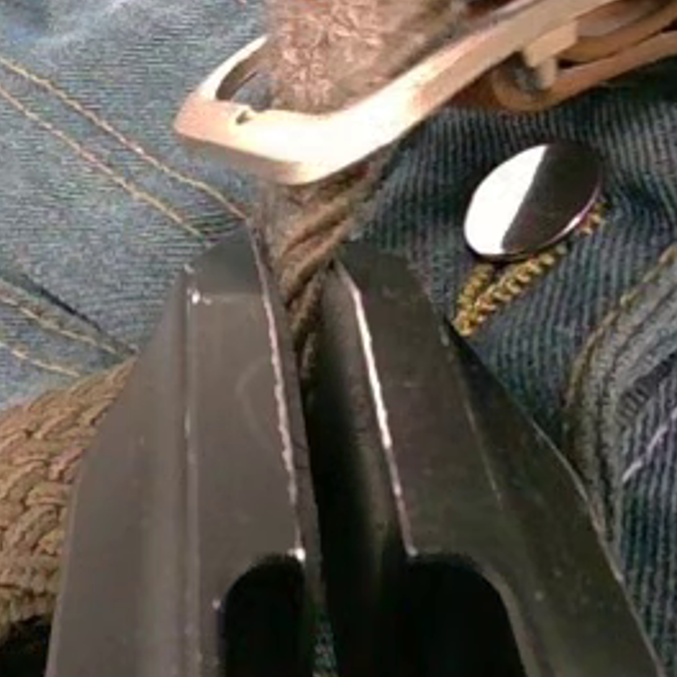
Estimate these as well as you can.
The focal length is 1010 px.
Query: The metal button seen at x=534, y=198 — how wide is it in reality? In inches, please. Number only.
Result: 0.6
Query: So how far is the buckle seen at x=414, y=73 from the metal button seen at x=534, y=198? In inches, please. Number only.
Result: 1.6
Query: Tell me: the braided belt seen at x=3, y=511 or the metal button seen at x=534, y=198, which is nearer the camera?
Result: braided belt
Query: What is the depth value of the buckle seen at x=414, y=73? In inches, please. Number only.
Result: 3.0
